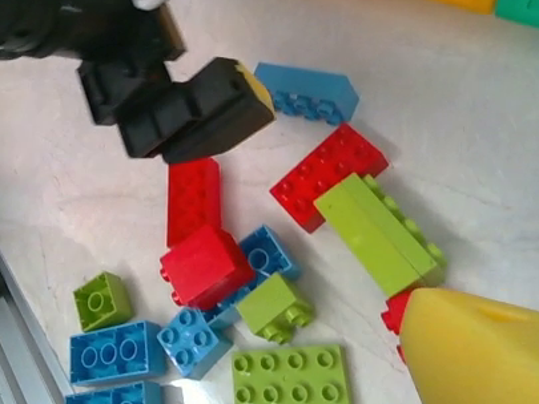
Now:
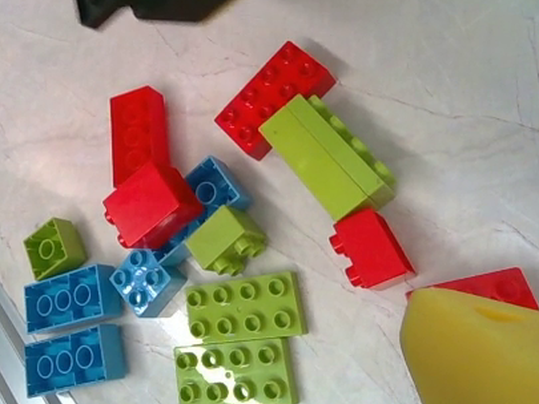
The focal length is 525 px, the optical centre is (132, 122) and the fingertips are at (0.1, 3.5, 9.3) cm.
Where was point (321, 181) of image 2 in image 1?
[374, 257]
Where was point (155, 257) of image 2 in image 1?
[204, 318]
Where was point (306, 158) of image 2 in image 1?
[360, 234]
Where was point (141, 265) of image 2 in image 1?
[190, 325]
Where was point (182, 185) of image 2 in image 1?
[236, 250]
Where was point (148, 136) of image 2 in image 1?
[203, 201]
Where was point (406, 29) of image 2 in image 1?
[458, 121]
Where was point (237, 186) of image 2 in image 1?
[289, 256]
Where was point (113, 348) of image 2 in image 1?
out of view
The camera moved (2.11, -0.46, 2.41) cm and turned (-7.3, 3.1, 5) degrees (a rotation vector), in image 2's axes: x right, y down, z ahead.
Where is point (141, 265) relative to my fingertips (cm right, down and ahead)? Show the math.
In image 1: (190, 325)
Lens distortion: small
Corrected for the turn = (190, 325) rotated by (7.3, -3.1, -5) degrees = (174, 246)
Parallax in x = 174 − 141 = 33 px
Pixels from centre = 174 − 132 = 42 px
Depth = (focal length × move right − pixels from centre × move ahead) / parallax = (525 × 2.11 − 42 × 2.41) / 33 = (1107.75 − 101.22) / 33 = 1006.53 / 33 = 30.5 cm
Right of the camera = (x − centre x) × depth / focal length = (141 − 132) × 30.5 / 525 = 0.5 cm
Down from the camera = (y − centre y) × depth / focal length = (265 − 122) × 30.5 / 525 = 8.3 cm
From the fingertips = (right, down, depth) − fingertips = (0.5, 8.3, 30.5) − (0.1, 3.5, 9.3) = (0.4, 4.8, 21.2) cm
Would the fingertips close on that exact spot? no
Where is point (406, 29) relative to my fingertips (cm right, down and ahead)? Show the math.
In image 1: (458, 121)
Lens distortion: small, but the shift is too small to rely on once the turn is undone
Estimated depth ≈ 28.3 cm
Right of the camera ≈ 14.9 cm
Down from the camera ≈ -5.1 cm
From the fingertips = (right, down, depth) − fingertips = (14.9, -5.1, 28.3) − (0.1, 3.5, 9.3) = (14.8, -8.6, 19.0) cm
Would the fingertips close on that exact spot? no
